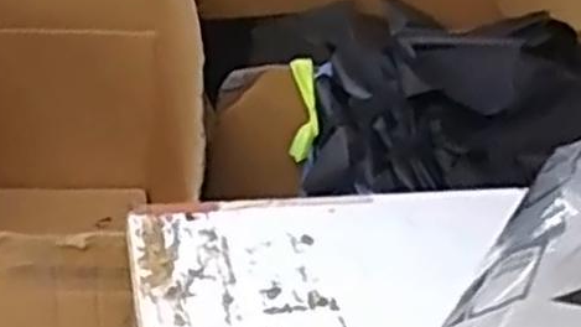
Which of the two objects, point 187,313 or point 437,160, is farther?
point 437,160

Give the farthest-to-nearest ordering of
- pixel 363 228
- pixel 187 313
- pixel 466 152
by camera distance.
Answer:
1. pixel 466 152
2. pixel 363 228
3. pixel 187 313

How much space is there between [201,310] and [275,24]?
973 mm

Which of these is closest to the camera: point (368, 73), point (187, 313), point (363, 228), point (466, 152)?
point (187, 313)

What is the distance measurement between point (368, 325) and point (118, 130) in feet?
3.744

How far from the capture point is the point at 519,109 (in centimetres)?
94.5

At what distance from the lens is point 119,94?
5.385 feet

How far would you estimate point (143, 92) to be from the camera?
1.655 metres

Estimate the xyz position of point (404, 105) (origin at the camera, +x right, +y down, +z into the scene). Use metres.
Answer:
(0.123, -0.063, 1.030)

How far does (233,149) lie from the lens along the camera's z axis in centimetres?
120.0

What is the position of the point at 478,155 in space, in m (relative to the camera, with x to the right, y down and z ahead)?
(0.187, -0.007, 0.950)

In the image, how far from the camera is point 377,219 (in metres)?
0.735

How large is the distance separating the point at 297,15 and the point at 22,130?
55.1cm

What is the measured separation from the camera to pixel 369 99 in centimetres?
105.3

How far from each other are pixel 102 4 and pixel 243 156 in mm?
453

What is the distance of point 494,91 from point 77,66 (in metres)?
0.847

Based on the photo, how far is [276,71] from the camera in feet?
3.718

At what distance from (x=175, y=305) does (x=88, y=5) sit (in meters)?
0.954

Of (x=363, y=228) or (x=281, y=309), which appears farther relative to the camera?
(x=363, y=228)

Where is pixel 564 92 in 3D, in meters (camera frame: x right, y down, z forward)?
(0.278, -0.072, 0.984)

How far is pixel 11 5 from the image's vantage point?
1.451 metres

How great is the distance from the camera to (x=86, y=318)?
97.7 cm

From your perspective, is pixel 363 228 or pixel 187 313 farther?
pixel 363 228
